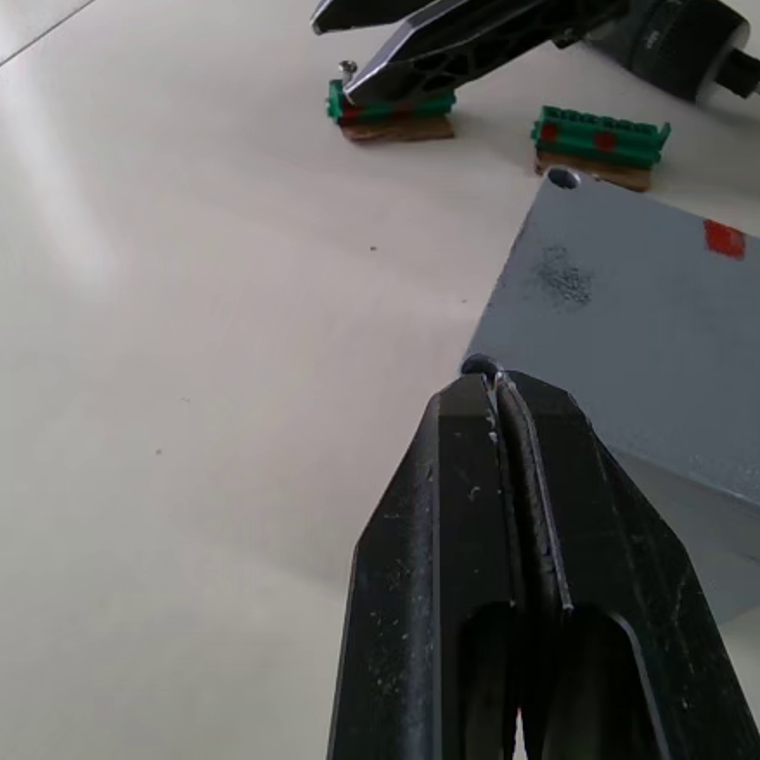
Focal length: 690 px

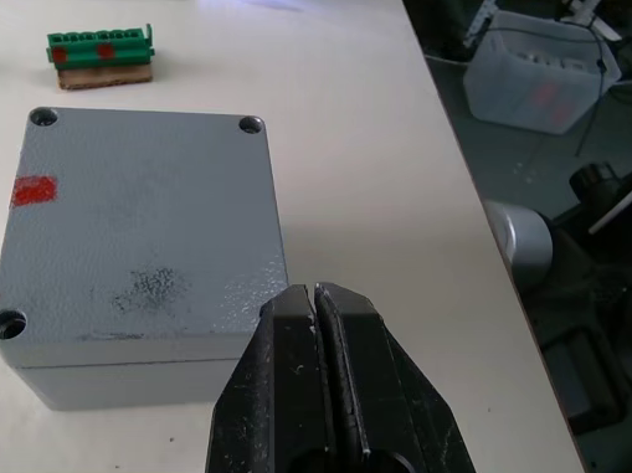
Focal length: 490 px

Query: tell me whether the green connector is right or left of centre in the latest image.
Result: left
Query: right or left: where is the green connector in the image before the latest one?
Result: right
